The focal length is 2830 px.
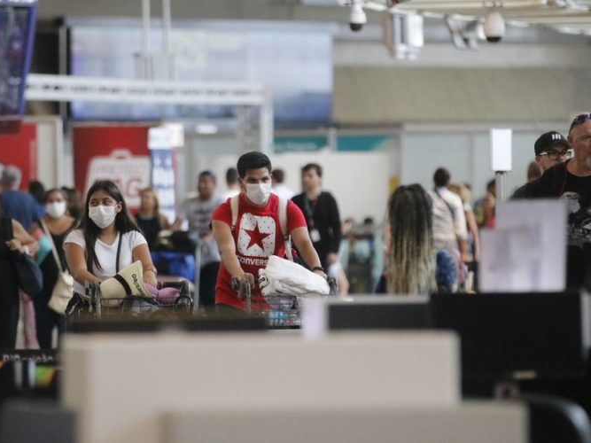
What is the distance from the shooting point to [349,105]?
53599 millimetres

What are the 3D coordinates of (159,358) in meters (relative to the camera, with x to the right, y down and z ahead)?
(-0.28, 0.28, 5.79)

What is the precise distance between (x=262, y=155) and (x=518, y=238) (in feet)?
22.6

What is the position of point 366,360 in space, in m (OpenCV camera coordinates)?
(0.15, 0.29, 6.02)

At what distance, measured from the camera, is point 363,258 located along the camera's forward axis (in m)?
33.9

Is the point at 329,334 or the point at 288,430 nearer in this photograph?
the point at 288,430

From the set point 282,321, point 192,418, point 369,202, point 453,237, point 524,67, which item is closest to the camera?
point 192,418

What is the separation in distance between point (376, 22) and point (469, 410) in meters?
48.8

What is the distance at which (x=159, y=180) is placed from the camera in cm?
3690

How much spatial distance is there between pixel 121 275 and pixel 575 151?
2.28 metres

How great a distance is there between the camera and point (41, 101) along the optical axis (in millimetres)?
50040

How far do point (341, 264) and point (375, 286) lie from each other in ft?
4.43

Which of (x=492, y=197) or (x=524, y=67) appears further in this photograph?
(x=524, y=67)

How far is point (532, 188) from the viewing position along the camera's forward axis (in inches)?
555

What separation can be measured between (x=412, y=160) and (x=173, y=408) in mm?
46330

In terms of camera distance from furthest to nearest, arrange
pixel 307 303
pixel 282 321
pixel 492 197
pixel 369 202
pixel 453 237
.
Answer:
pixel 369 202, pixel 492 197, pixel 453 237, pixel 282 321, pixel 307 303

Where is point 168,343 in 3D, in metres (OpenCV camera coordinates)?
(-0.26, 0.25, 5.83)

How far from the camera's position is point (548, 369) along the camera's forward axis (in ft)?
26.6

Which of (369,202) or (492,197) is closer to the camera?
(492,197)

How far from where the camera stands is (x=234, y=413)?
18.6 feet

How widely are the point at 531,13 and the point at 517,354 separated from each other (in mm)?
19566

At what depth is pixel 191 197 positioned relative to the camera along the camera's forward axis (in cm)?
2988

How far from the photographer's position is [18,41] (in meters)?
26.1
